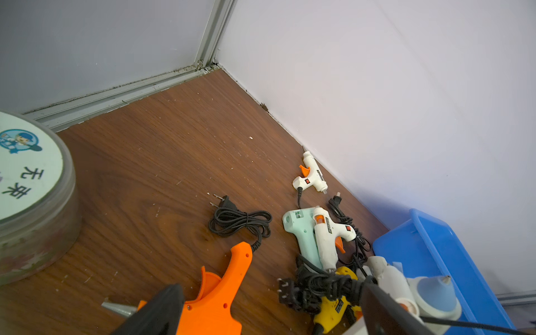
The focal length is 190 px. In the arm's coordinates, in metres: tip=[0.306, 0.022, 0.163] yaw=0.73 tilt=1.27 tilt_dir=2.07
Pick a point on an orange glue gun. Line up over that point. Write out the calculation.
Orange glue gun: at (220, 295)
Where the gripper would land: (178, 323)
Error right in the picture ≈ 0.030 m
Error up in the picture ≈ 0.023 m
Picture right, in the arm's axes = (cos(yaw), sin(yaw)) = (cos(0.73), sin(0.73)) = (0.745, 0.667)
Picture up, in the arm's axes = (-sin(yaw), cos(yaw)) = (-0.667, 0.745)
Move = error right × picture right + error up × picture up = 0.030 × (0.745, 0.667) + 0.023 × (-0.667, 0.745) = (0.007, 0.037) m
Goal = tip + move = (0.306, 0.022) + (0.007, 0.037) = (0.313, 0.059) m
Length of the move = √(0.007² + 0.037²) = 0.038 m
Lined up before moving (within 0.02 m)? 0.038 ≥ 0.02, so no
